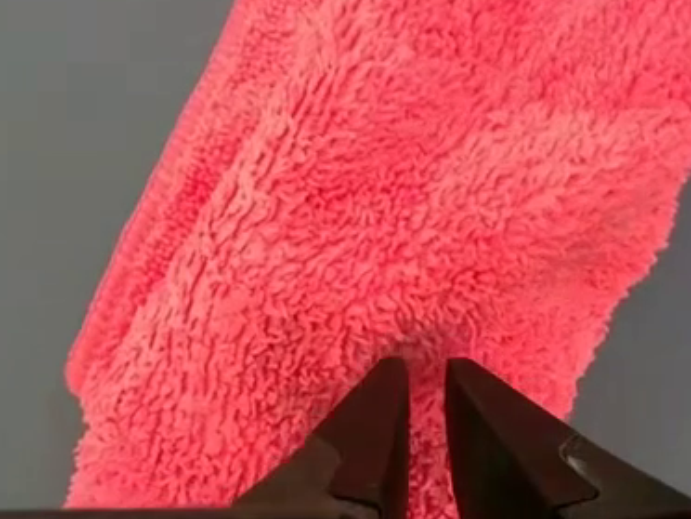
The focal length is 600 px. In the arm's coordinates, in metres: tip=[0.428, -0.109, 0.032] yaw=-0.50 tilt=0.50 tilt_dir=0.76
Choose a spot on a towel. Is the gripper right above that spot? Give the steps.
Towel: pixel (441, 136)
Where the gripper would land: (396, 383)
Offset right in the picture ≈ 0.002 m
Offset up in the picture ≈ 0.044 m
Picture right, in the arm's axes = (cos(yaw), sin(yaw)) = (cos(-0.50), sin(-0.50)) = (0.878, -0.479)
Picture up, in the arm's axes = (-sin(yaw), cos(yaw)) = (0.479, 0.878)
Move = offset right · picture right + offset up · picture up = 0.002 · (0.878, -0.479) + 0.044 · (0.479, 0.878) = (0.023, 0.038) m
New position = tip + move = (0.428, -0.109) + (0.023, 0.038) = (0.451, -0.071) m
Length of the move = √(0.023² + 0.038²) = 0.044 m
Lined up (within 0.02 m)? 0.044 ≥ 0.02, so no
